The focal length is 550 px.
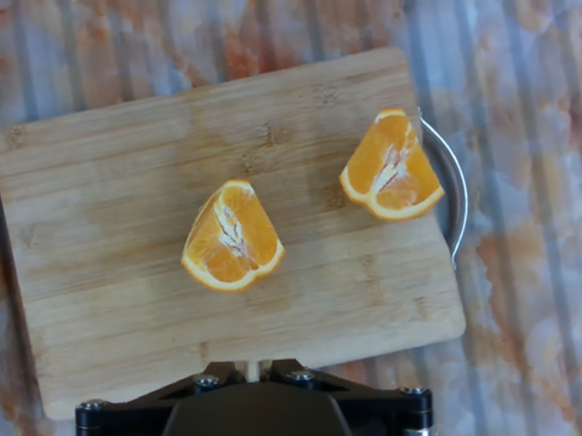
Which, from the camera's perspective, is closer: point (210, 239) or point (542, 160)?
point (210, 239)

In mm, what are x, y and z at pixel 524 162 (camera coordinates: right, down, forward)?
(190, -45, 461)

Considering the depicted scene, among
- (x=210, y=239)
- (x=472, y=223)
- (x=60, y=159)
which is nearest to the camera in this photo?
(x=210, y=239)

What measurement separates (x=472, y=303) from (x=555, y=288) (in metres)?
0.069

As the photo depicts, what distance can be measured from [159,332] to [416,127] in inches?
10.19

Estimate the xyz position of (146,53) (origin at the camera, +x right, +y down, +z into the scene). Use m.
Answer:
(-0.120, -0.136, 0.450)

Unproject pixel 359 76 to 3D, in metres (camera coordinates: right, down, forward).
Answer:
(0.054, -0.112, 0.441)

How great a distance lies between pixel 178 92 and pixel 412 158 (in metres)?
0.190

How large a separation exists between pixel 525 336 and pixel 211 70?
1.101ft

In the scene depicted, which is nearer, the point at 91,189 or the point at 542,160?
the point at 91,189

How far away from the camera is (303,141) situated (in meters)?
0.436

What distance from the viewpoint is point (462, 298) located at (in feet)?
1.492

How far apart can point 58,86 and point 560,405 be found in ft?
1.593

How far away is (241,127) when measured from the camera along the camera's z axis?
1.426 feet

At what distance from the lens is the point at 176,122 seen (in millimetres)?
432

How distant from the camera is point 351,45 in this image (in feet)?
1.502

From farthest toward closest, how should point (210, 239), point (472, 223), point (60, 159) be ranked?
point (472, 223) > point (60, 159) > point (210, 239)

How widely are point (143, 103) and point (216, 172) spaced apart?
80mm

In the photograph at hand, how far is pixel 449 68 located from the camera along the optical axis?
1.513 feet

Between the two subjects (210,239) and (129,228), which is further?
(129,228)

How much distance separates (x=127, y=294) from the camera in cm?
42.4

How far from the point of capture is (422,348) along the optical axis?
0.452 m

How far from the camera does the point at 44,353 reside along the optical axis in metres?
0.419
